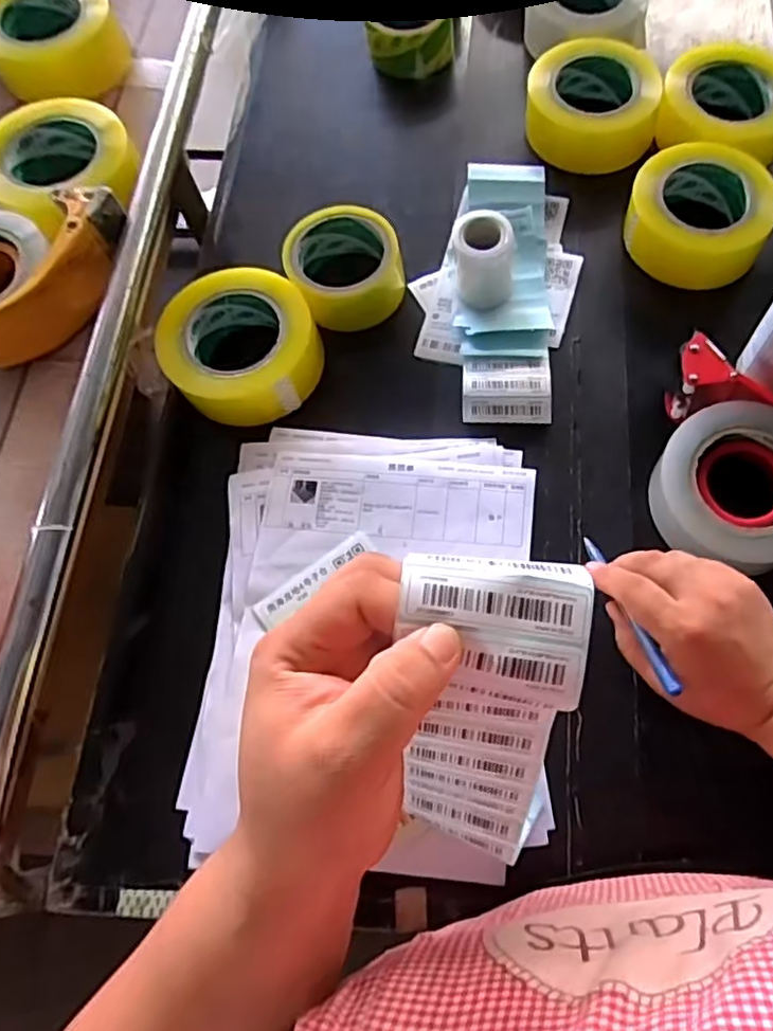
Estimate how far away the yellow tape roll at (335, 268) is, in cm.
57.2
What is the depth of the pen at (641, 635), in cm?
42.2
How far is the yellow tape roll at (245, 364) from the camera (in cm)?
53.9
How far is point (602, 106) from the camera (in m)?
0.600
